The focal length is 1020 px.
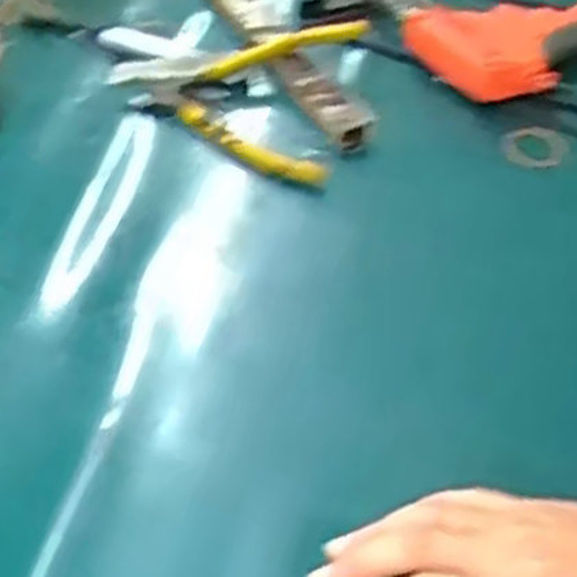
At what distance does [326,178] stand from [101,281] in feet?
0.496

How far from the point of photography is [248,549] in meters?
0.443

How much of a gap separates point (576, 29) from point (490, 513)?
0.379 m

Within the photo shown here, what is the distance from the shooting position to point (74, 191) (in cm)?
58.8

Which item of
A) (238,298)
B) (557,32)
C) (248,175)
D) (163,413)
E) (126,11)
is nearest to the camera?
(163,413)

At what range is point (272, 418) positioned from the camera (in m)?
0.498

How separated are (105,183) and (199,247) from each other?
7.5 centimetres

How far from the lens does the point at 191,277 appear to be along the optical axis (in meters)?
0.546

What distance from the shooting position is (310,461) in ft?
1.604

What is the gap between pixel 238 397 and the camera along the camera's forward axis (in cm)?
50.1

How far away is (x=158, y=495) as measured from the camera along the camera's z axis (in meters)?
0.452

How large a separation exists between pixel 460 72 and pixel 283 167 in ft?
0.442

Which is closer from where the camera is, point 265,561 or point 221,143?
point 265,561

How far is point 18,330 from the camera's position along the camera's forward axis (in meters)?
0.514

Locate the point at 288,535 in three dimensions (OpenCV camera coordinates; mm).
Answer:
(0, 108, 455)

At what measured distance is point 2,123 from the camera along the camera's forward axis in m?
0.617

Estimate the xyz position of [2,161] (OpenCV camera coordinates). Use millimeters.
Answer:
(-173, -76, 600)

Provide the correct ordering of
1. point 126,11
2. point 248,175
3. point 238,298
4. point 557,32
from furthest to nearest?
point 126,11 > point 557,32 > point 248,175 > point 238,298

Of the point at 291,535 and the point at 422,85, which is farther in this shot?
the point at 422,85

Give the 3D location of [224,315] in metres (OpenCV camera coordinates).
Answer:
(-0.034, 0.014, 0.532)

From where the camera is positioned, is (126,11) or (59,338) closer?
(59,338)

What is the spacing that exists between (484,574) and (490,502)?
4.0cm

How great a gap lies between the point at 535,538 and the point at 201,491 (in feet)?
0.468
